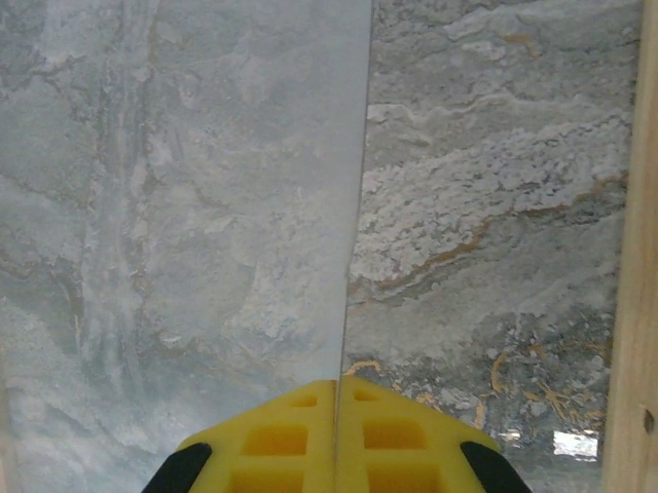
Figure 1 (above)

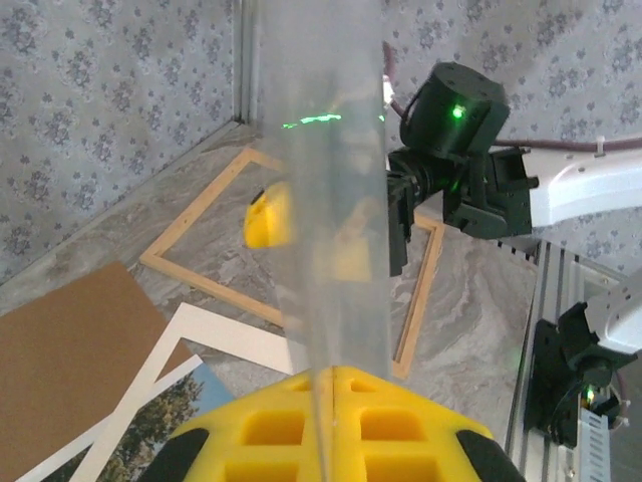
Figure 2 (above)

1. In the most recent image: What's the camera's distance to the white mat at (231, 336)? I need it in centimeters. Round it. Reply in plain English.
Roughly 56 cm from the viewpoint.
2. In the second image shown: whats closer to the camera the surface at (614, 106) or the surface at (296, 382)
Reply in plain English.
Closer: the surface at (296, 382)
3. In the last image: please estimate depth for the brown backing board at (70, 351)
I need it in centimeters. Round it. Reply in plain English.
It's about 51 cm away.
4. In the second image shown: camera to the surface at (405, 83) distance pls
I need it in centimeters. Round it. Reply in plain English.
The camera is 75 cm from the surface at (405, 83).
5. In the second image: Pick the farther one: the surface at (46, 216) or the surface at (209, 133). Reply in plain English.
the surface at (209, 133)
